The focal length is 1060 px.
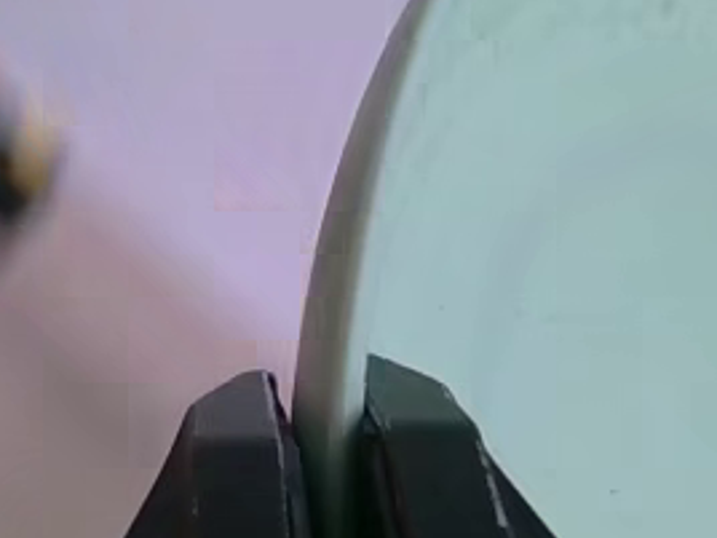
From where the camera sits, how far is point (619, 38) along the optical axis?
6.09 inches

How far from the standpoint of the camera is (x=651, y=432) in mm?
144

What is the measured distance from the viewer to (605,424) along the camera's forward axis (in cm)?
13.9

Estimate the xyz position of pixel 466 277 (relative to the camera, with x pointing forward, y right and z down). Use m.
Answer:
(0.128, 0.012, 0.001)

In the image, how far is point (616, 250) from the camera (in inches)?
5.83

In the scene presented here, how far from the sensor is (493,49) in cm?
13.7

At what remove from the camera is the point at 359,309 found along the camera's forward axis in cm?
8.4

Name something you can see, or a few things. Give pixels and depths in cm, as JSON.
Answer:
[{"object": "green plate", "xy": [696, 370], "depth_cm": 15.4}]

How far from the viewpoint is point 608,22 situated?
153mm

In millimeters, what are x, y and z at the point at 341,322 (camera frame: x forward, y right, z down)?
(83, -2, 4)

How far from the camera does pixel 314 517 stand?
0.259 ft

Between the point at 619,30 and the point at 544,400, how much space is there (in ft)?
0.18

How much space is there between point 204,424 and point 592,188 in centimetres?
8.4
